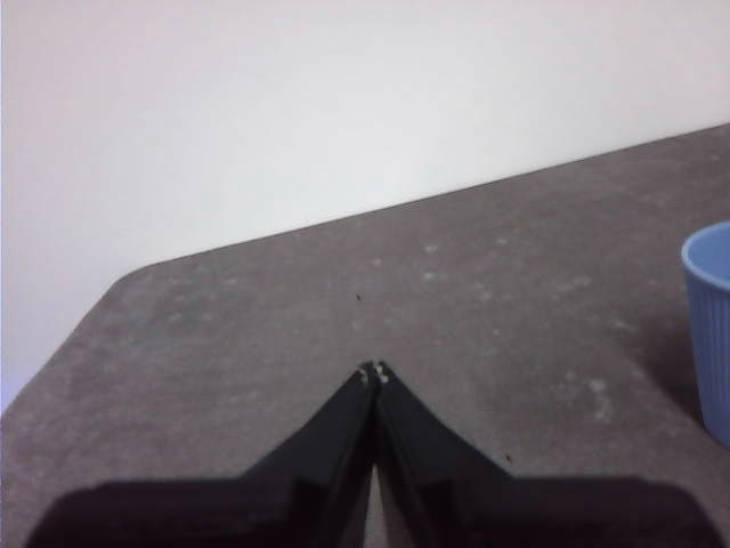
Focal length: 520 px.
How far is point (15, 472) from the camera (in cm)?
39.5
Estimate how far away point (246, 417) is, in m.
0.393
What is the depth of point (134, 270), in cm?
78.6
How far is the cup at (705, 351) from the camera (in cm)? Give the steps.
Physical span ≈ 11.1 cm
Edge pixels: (705, 227), (705, 425)
Span in the image = 425 − 227 = 198 px
Distance from the camera = focal length × physical span / span in the image = 520 × 11.1 / 198 = 29.2 cm
